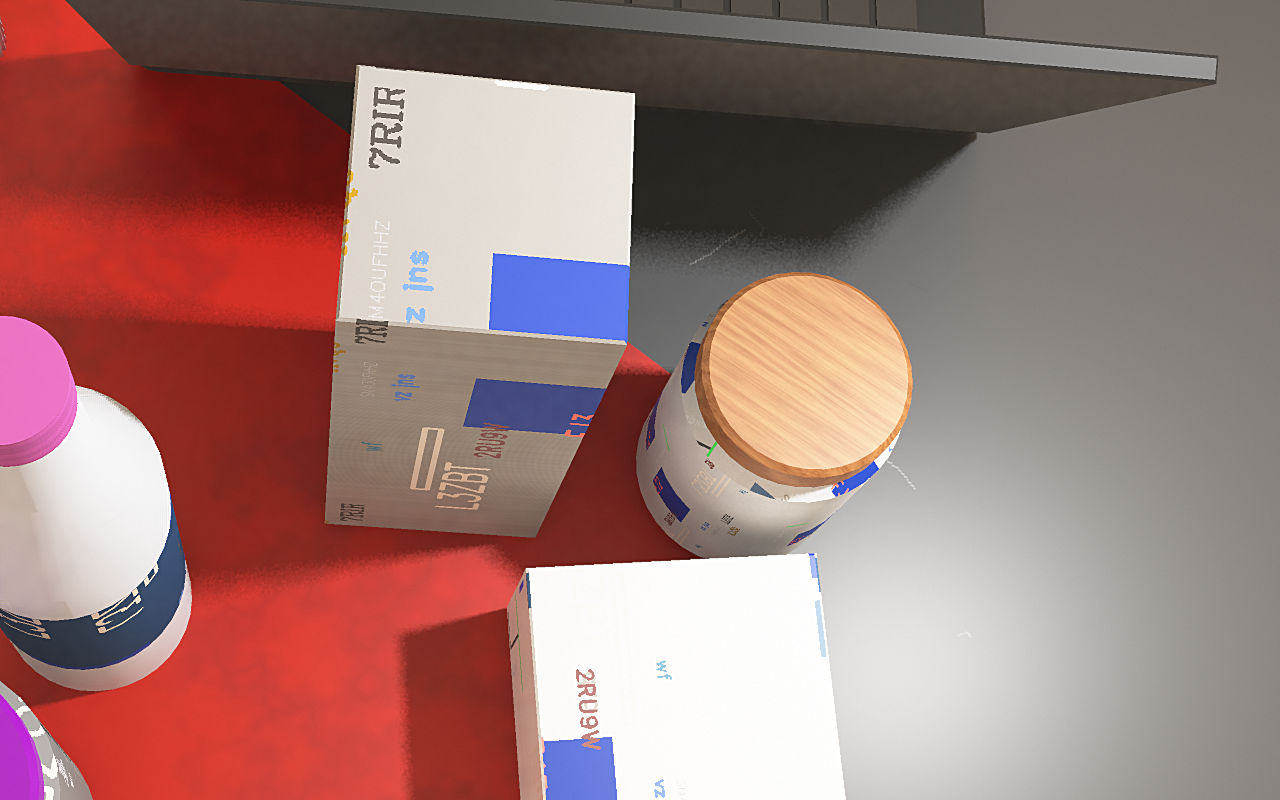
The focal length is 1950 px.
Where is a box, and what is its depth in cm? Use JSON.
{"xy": [475, 297], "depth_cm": 48.4}
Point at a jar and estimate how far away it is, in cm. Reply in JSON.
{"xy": [774, 417], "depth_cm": 58.5}
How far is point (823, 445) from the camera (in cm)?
58.4
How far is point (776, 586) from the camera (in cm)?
62.2
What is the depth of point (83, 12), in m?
0.56
